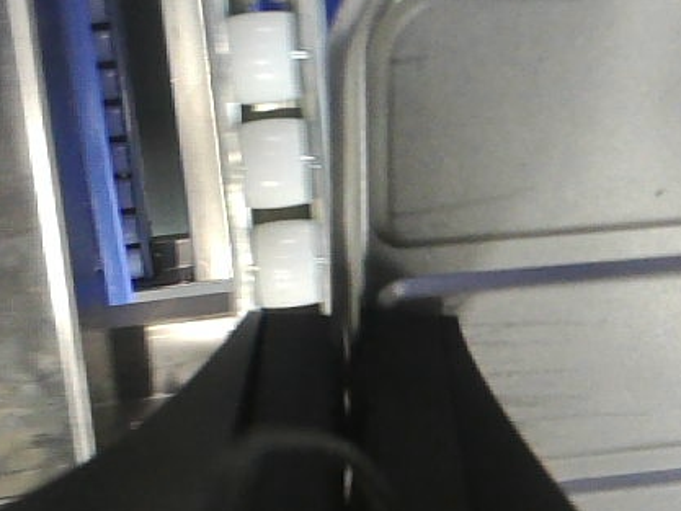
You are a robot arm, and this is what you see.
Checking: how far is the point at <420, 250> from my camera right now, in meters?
roughly 0.119 m
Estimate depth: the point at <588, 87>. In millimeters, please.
roughly 115 mm
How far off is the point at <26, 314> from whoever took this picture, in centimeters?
roughly 24.4 cm
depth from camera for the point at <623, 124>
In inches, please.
roughly 4.6 in
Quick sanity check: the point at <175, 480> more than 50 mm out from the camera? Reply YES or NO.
YES
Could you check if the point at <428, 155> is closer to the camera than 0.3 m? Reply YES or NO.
YES
